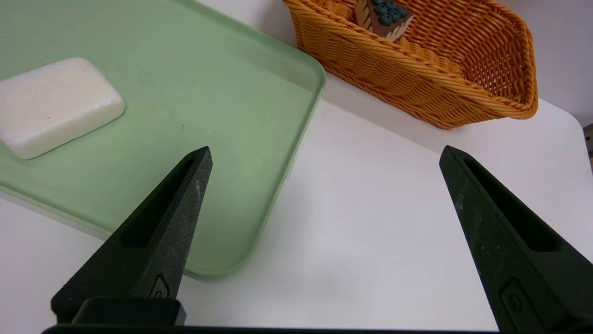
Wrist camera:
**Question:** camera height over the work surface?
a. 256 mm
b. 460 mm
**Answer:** a. 256 mm

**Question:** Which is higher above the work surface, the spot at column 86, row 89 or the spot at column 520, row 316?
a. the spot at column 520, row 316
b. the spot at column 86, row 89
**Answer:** a. the spot at column 520, row 316

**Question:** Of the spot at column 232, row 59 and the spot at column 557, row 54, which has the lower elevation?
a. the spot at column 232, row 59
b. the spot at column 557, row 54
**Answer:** a. the spot at column 232, row 59

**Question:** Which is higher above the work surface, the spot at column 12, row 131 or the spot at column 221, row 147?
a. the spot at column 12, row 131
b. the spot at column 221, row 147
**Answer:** a. the spot at column 12, row 131

